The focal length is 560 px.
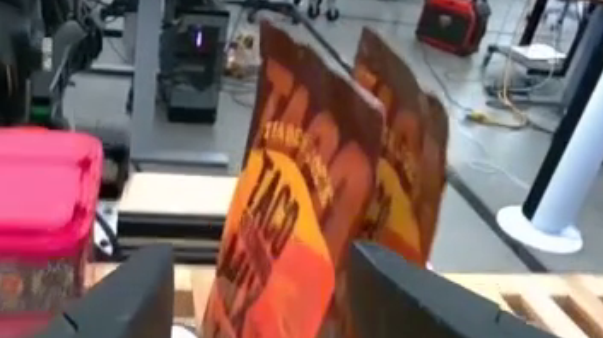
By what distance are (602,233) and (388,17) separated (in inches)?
118.02

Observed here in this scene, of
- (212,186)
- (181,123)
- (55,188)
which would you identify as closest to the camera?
(55,188)

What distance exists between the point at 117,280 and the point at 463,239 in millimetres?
2120

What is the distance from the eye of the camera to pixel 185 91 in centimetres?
248.9

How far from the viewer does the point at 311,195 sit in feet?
0.532

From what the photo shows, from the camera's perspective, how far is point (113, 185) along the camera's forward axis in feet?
1.056

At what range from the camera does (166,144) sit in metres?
2.257

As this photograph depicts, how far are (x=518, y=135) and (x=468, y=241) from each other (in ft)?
4.189

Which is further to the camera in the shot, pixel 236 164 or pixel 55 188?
pixel 236 164

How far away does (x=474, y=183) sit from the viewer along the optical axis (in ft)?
8.342

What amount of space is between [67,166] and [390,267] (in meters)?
0.109

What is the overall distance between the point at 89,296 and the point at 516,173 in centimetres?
283.2

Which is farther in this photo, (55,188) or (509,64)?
(509,64)

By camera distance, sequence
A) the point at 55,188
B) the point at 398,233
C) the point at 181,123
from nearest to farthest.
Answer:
the point at 55,188 → the point at 398,233 → the point at 181,123

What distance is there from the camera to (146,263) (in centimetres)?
8.9

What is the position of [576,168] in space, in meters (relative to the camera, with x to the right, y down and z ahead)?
(0.915, -0.002, 2.039)

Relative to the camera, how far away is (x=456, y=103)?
11.381 feet

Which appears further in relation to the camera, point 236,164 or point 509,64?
point 509,64

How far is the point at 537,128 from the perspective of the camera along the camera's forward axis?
332.5cm

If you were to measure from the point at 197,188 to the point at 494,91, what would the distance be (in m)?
3.441

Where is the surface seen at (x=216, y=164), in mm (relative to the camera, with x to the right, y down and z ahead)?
(-343, -17, 2164)

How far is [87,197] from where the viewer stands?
0.152 m

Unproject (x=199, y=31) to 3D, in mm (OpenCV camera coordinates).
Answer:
(-455, -605, 2392)
